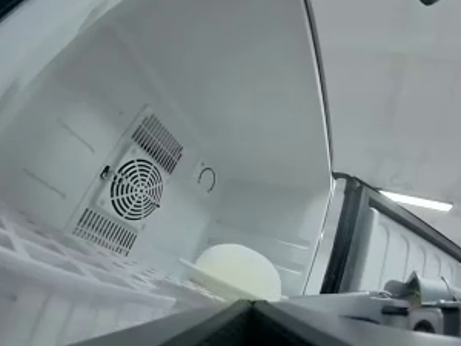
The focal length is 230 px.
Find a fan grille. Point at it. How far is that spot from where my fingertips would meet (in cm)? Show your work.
Where the fingertips would meet: pixel (258, 296), depth ≈ 11.0 cm
Fan grille: pixel (132, 189), depth ≈ 27.8 cm
Forward = object depth − fingertip depth = 27.8 − 11.0 = 16.8 cm
Right of the fingertips ≈ -14.8 cm
Down from the fingertips ≈ -5.4 cm
Straight-line distance = √(forward² + right² + down²) = √(16.8² + (-14.8)² + (-5.4)²) = 23.0 cm
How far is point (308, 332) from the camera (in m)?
0.075
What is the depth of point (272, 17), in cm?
17.2
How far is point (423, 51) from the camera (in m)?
1.902
